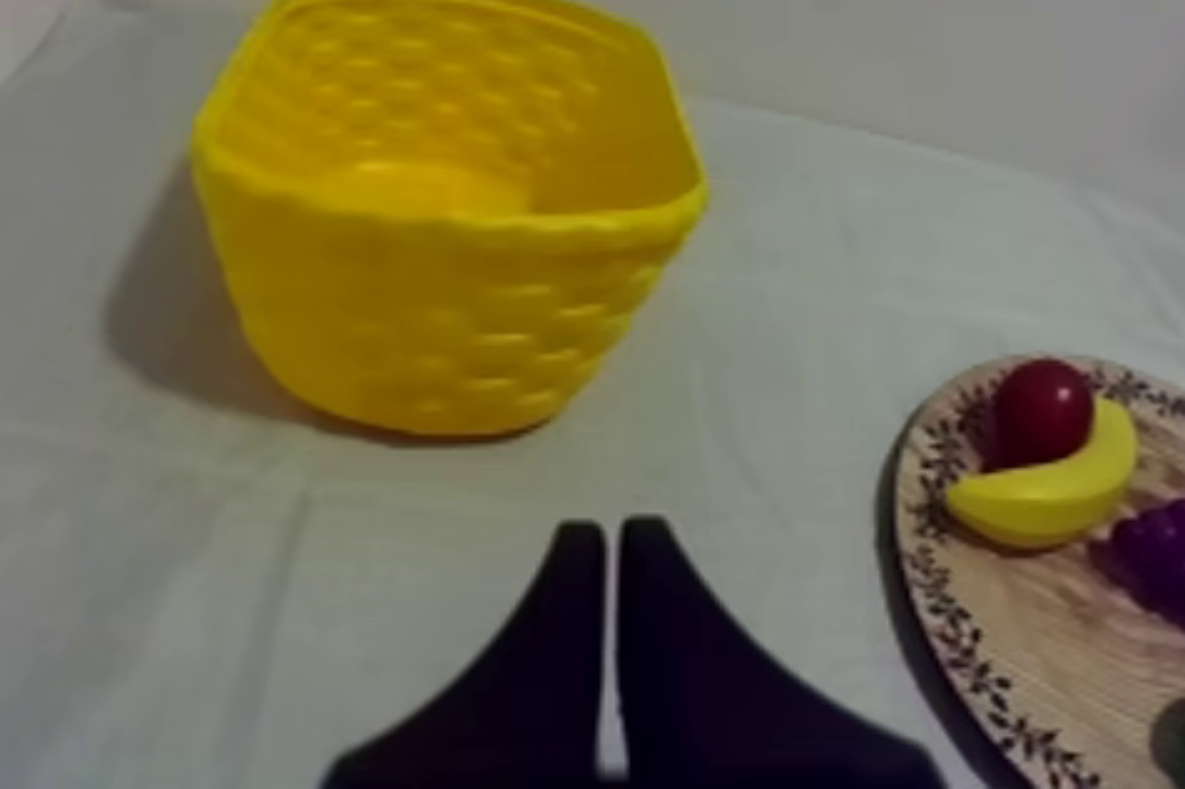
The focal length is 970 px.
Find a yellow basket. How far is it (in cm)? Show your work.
Location: (436, 292)
Endpoints: (195, 157), (673, 252)
Apparent span = √((673 - 195)² + (252 - 157)²) = 487 px
Physical span ≈ 17.3 cm
Depth = focal length · physical span / apparent span = 970 · 17.3 / 487 = 34.5 cm
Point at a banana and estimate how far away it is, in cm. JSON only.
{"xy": [1039, 504], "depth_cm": 37.2}
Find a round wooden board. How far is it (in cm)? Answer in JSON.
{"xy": [1081, 675], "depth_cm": 34.0}
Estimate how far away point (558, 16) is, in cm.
48.5
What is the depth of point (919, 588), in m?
0.36
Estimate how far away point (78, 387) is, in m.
0.36
